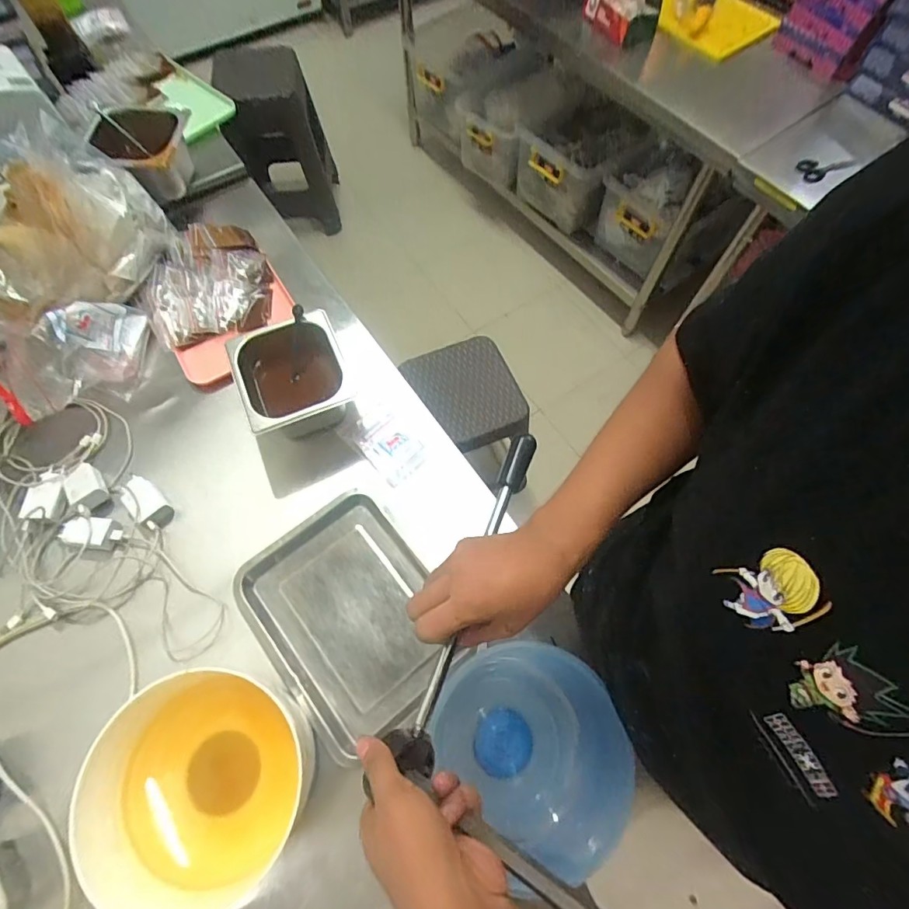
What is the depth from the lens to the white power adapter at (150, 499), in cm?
74.4
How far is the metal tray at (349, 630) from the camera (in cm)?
69.3
